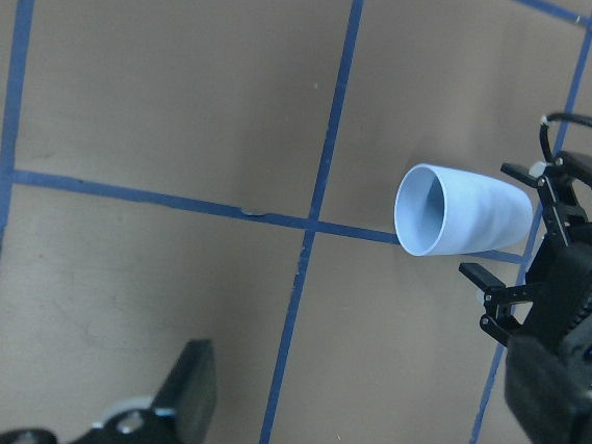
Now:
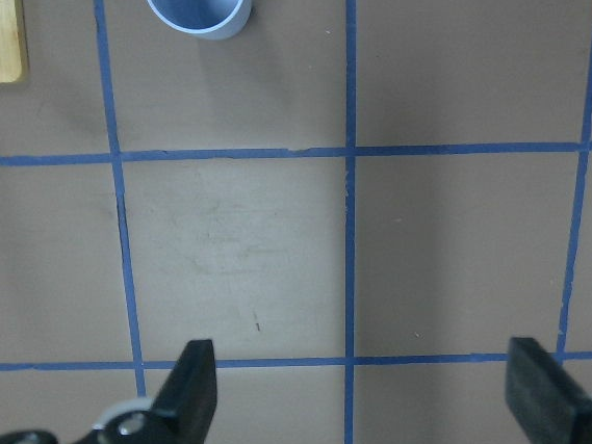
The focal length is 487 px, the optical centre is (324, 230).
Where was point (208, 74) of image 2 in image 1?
[168, 98]
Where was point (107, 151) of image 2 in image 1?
out of view
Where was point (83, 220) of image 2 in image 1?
out of view
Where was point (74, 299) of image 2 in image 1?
out of view
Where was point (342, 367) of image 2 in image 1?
out of view
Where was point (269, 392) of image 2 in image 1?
out of view
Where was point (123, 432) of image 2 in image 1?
on the gripper
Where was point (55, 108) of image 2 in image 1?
out of view
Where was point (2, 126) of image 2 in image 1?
out of view
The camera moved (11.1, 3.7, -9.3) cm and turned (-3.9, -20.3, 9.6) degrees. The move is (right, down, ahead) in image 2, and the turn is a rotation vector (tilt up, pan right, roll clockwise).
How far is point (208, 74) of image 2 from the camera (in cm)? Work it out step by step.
Match in image 1: (168, 98)
Lens distortion: small
With the camera's turn undone = (168, 98) rotated by (3.9, 20.3, -9.6) degrees = (322, 83)
Disparity in x = 322 - 208 = 114 px
Pixels from centre = 322 - 324 = -2 px
Depth = (focal length * move right - pixels from centre * move ahead) / disparity = (487 * 11.1 - (-2) * (-9.3)) / 114 = (5405.7 - 18.6) / 114 = 5387.1 / 114 = 47.3 cm
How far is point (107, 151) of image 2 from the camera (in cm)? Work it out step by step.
Match in image 1: out of view, so can't triangulate
Depth ≈ 49.0 cm
